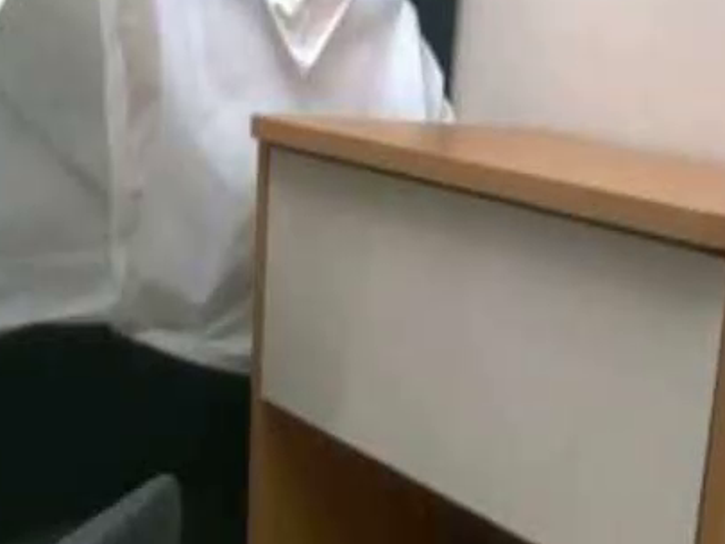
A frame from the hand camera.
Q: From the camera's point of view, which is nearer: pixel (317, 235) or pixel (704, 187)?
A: pixel (704, 187)
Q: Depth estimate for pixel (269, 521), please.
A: 71.5 cm
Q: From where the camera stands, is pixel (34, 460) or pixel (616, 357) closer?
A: pixel (616, 357)
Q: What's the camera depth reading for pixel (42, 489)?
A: 68.3 cm
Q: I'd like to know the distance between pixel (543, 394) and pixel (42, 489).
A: 40.2 cm
